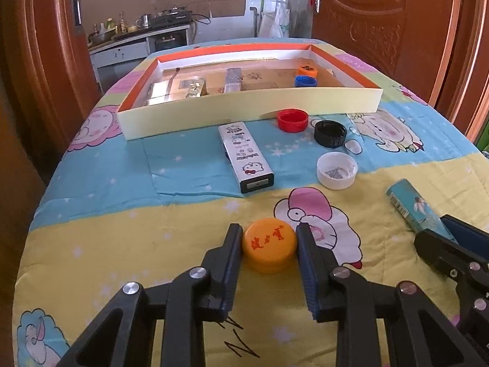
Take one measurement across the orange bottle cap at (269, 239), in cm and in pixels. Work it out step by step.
Actual span ~ 3.0 cm
Opposite edges: (269, 217), (269, 273)
Span in pixels = 273 - 217 = 56 px
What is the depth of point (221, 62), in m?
0.37
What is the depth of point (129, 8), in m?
1.39
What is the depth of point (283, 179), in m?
0.17
